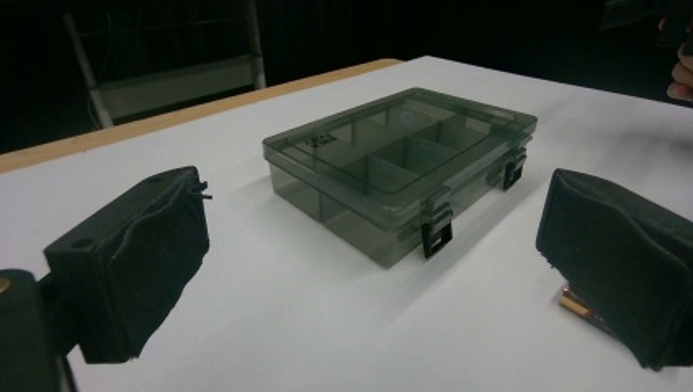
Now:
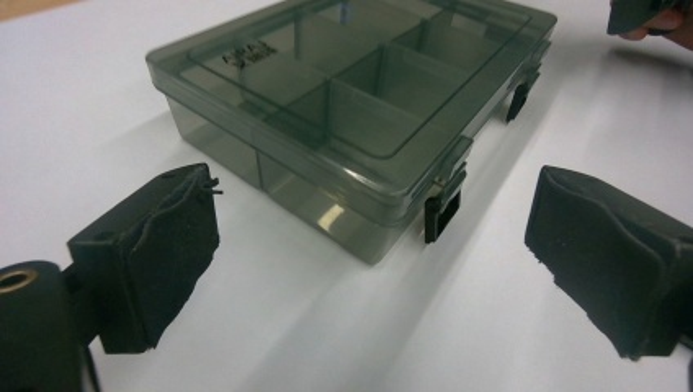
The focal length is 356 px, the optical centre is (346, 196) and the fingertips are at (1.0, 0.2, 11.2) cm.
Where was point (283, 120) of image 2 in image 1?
[339, 175]
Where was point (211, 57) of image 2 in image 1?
[299, 142]
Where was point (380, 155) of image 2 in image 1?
[388, 192]
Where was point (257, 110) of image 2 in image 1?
[324, 169]
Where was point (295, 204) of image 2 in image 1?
[342, 231]
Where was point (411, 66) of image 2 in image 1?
[424, 149]
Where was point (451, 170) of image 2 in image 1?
[434, 204]
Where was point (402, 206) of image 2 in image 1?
[399, 220]
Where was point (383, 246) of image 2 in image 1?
[392, 253]
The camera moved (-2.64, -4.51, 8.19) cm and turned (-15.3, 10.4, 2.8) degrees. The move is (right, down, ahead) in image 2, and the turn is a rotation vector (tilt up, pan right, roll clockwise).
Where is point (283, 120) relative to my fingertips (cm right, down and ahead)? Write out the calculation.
Match in image 1: (339, 175)
Lens distortion: small
Corrected for the turn = (339, 175) rotated by (15.3, -10.4, -2.8) degrees = (267, 76)
Shift in y = 76 - 120 = -44 px
Pixels from centre = 76 - 196 = -120 px
Depth = (focal length * move down - pixels from centre * move ahead) / shift = (356 * (-4.51) - (-120) * 8.19) / (-44) = (-1605.56 - (-982.8)) / (-44) = -622.76 / (-44) = 14.2 cm
Right of the camera = (x - centre x) * depth / focal length = (283 - 346) * 14.2 / 356 = -2.5 cm
Down from the camera = (y - centre y) * depth / focal length = (120 - 196) * 14.2 / 356 = -3.0 cm
Offset = (right, down, depth) - fingertips = (-2.5, -3.0, 14.2) - (1.0, 0.2, 11.2) = (-3.5, -3.2, 3.0) cm
Would closing now pinch that exact spot? no
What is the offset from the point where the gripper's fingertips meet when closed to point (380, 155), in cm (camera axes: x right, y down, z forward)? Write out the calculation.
Match in image 1: (388, 192)
Lens distortion: small
Corrected for the turn = (388, 192) rotated by (15.3, -10.4, -2.8) degrees = (321, 94)
Shift in y = 94 - 155 = -61 px
Pixels from centre = 94 - 196 = -102 px
Depth = (focal length * move down - pixels from centre * move ahead) / shift = (356 * (-4.51) - (-102) * 8.19) / (-61) = (-1605.56 - (-835.38)) / (-61) = -770.18 / (-61) = 12.6 cm
Right of the camera = (x - centre x) * depth / focal length = (380 - 346) * 12.6 / 356 = 1.2 cm
Down from the camera = (y - centre y) * depth / focal length = (155 - 196) * 12.6 / 356 = -1.5 cm
Offset = (right, down, depth) - fingertips = (1.2, -1.5, 12.6) - (1.0, 0.2, 11.2) = (0.2, -1.7, 1.4) cm
Would closing now pinch that exact spot? no
